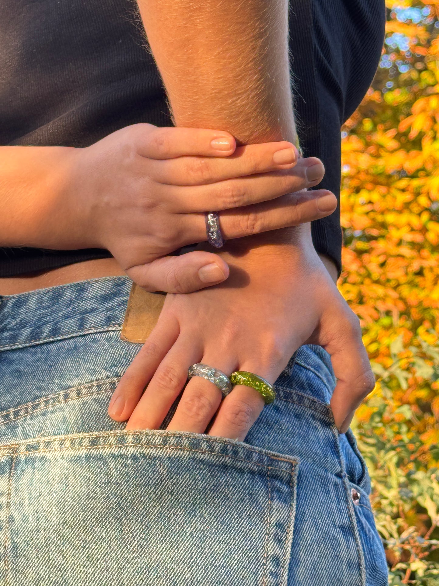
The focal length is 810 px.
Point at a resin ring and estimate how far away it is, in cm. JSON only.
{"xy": [254, 384], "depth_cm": 36.7}
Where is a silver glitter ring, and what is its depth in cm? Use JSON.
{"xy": [211, 377], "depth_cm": 36.6}
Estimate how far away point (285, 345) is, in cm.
37.9
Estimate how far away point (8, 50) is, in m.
0.429
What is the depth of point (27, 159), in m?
0.408
